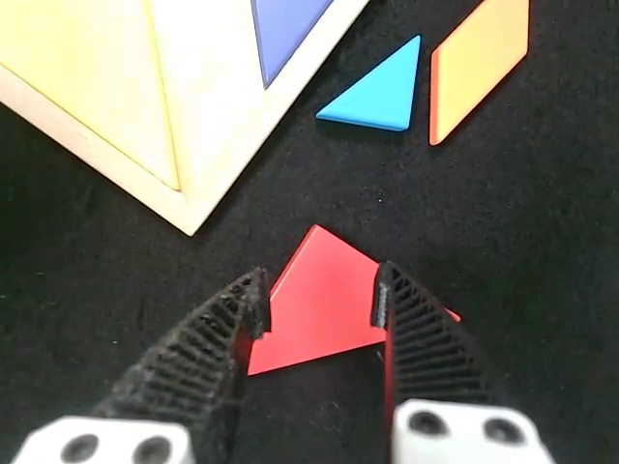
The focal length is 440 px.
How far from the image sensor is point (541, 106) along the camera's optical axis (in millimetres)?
176

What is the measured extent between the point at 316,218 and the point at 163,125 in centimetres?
6.6

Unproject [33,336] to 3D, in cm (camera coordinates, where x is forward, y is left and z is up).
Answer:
(16.0, 9.8, -4.0)

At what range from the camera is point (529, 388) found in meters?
0.18

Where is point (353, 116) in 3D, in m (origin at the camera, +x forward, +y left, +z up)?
(0.160, -0.018, 0.040)

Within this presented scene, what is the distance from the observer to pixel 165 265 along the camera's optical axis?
0.536 feet

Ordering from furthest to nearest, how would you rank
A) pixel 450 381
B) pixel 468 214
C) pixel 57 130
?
pixel 468 214 → pixel 57 130 → pixel 450 381

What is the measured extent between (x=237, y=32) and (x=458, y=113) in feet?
0.28

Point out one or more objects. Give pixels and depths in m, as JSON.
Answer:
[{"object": "orange parallelogram", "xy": [479, 63], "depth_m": 0.164}, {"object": "red triangle", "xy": [324, 301], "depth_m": 0.165}, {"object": "tray", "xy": [208, 185], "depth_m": 0.162}, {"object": "cyan triangle", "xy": [379, 92], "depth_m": 0.160}]

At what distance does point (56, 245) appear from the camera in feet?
0.52

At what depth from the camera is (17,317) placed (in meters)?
0.16

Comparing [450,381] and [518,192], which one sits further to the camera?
[518,192]

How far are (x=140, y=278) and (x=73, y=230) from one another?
0.03m

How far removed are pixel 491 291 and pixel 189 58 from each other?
0.15m

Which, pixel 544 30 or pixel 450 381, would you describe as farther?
pixel 544 30

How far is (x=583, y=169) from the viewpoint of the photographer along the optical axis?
180 mm

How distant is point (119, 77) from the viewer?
0.16m

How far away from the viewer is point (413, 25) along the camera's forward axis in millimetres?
167
